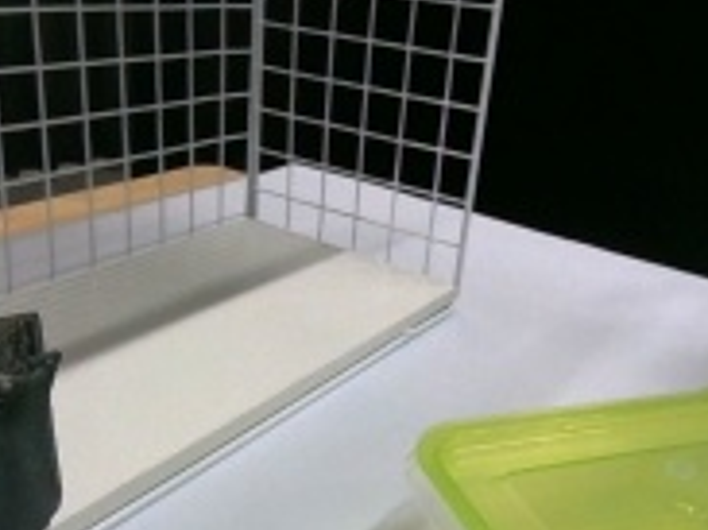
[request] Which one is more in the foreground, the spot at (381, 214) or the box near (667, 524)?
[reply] The box near (667, 524) is nearer the lens.
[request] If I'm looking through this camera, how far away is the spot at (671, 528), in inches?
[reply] It's roughly 11.9 inches from the lens.
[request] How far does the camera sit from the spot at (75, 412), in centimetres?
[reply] It's 32.6 centimetres away.
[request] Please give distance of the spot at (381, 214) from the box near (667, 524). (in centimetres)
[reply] It comes to 36.7 centimetres.
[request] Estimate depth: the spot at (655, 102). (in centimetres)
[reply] The camera is 77.8 centimetres from the spot at (655, 102).
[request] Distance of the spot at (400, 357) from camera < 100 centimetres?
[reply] yes
